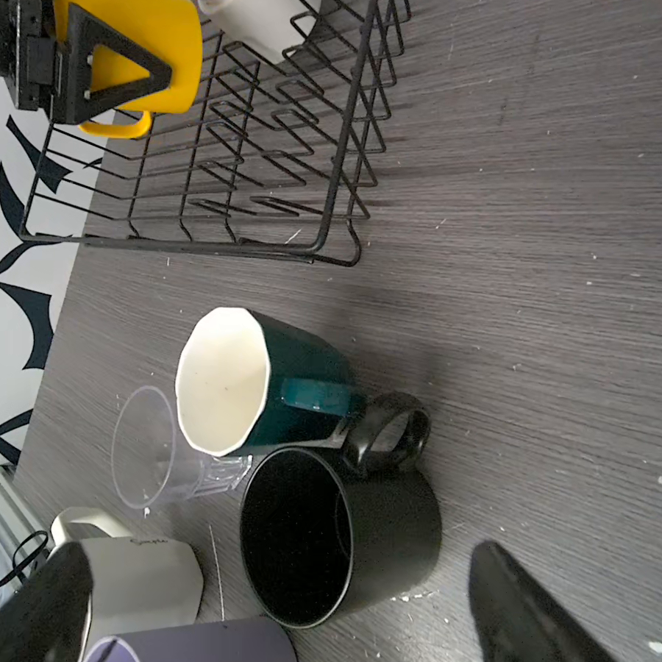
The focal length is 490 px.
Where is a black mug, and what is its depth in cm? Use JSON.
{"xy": [315, 503], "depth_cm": 32.2}
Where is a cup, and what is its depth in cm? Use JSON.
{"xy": [265, 390], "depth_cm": 27.6}
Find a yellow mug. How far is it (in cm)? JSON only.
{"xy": [158, 18], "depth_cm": 35.0}
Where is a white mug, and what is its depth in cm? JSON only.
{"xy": [148, 582], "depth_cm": 37.2}
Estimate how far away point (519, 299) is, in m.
0.305
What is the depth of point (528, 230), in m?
0.310
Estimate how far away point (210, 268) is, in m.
0.516
